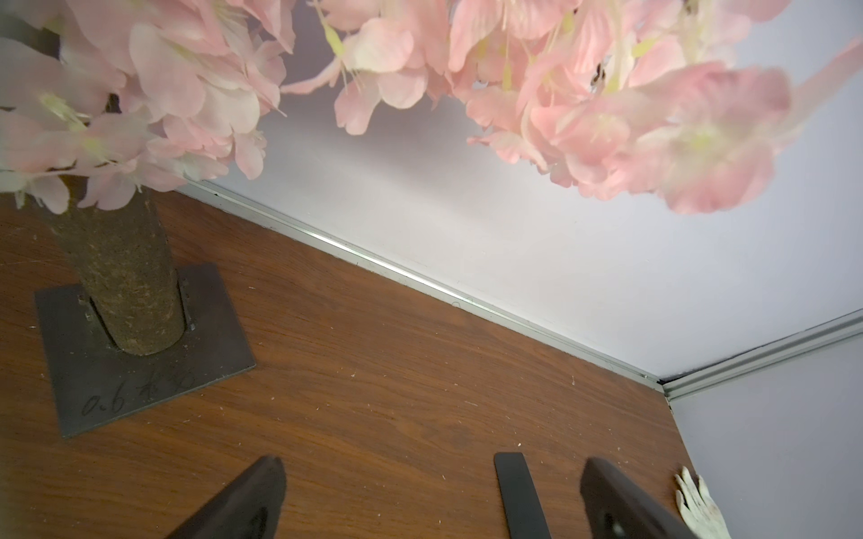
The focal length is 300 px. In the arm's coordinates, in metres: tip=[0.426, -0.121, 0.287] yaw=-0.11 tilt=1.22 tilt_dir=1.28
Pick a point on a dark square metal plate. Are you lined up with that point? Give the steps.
Dark square metal plate: at (106, 382)
Where the gripper would land if lowered vertically: (301, 525)
Gap right in the picture ≈ -0.193 m
Gap up in the picture ≈ 0.090 m
Picture right, in the arm's axes = (cos(yaw), sin(yaw)) = (cos(-0.11), sin(-0.11)) = (0.994, -0.110)
Picture up, in the arm's axes = (-sin(yaw), cos(yaw)) = (0.110, 0.994)
Move = gap right × picture right + gap up × picture up = -0.193 × (0.994, -0.110) + 0.090 × (0.110, 0.994) = (-0.182, 0.111) m
Goal = tip + move = (0.426, -0.121) + (-0.182, 0.111) = (0.244, -0.010) m
Length of the move = √((-0.182)² + 0.111²) = 0.213 m
Lined up (within 0.02 m)? 0.213 ≥ 0.02, so no
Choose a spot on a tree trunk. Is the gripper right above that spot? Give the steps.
Tree trunk: at (115, 242)
Where the gripper would land if lowered vertically: (301, 525)
Gap right in the picture ≈ -0.165 m
Gap up in the picture ≈ 0.115 m
Picture right, in the arm's axes = (cos(yaw), sin(yaw)) = (cos(-0.11), sin(-0.11)) = (0.994, -0.110)
Picture up, in the arm's axes = (-sin(yaw), cos(yaw)) = (0.110, 0.994)
Move = gap right × picture right + gap up × picture up = -0.165 × (0.994, -0.110) + 0.115 × (0.110, 0.994) = (-0.151, 0.132) m
Goal = tip + move = (0.426, -0.121) + (-0.151, 0.132) = (0.275, 0.011) m
Length of the move = √((-0.151)² + 0.132²) = 0.201 m
Lined up (within 0.02 m)? 0.201 ≥ 0.02, so no
